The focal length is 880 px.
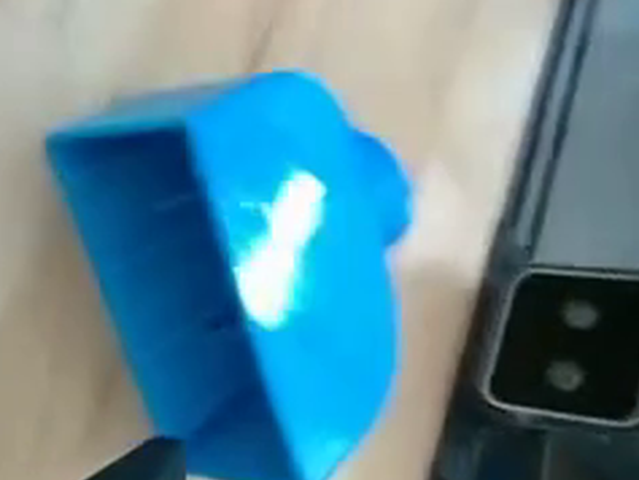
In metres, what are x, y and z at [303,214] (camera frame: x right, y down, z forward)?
(-0.003, -0.004, 0.131)

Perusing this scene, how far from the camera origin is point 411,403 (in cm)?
22.3

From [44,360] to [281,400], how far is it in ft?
0.12

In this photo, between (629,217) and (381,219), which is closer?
(381,219)

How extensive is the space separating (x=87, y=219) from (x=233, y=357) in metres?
0.03

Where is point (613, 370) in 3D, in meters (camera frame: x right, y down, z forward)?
(0.075, 0.034, 0.226)

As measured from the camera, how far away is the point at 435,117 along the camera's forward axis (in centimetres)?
23.4

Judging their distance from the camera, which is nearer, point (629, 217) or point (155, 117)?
point (155, 117)

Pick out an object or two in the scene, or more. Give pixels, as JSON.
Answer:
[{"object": "brick", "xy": [230, 314]}]

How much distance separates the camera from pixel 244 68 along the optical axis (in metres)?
0.17

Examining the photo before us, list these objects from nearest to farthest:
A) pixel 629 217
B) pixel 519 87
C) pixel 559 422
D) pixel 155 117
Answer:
1. pixel 155 117
2. pixel 559 422
3. pixel 519 87
4. pixel 629 217

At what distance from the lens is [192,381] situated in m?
0.14

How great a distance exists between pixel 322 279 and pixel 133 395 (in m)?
0.04

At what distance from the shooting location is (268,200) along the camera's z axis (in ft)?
0.41

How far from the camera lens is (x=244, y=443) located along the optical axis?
13.8cm

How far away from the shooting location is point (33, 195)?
0.13 metres

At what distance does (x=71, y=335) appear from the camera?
0.442 feet

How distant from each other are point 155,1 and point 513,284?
0.461 ft
